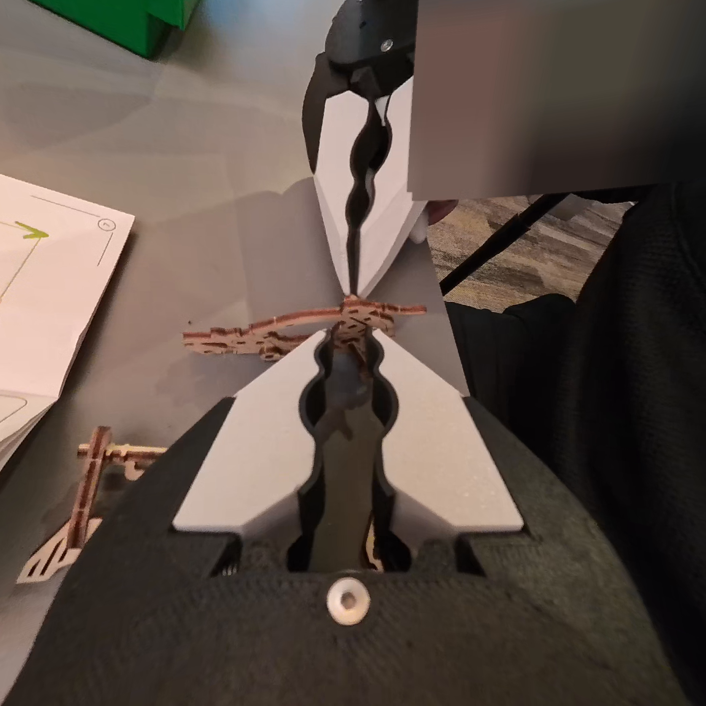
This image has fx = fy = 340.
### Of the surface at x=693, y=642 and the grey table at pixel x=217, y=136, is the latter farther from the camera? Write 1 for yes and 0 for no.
1

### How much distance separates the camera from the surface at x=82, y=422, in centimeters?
It's roughly 12.1 cm from the lens.

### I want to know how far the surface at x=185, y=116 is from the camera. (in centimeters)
The camera is 20.5 cm from the surface at x=185, y=116.

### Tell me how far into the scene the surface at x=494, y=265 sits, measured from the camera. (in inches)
Depth: 66.2 in.

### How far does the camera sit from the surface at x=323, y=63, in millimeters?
I'd say 182 mm.

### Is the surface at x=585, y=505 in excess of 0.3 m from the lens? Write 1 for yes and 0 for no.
0

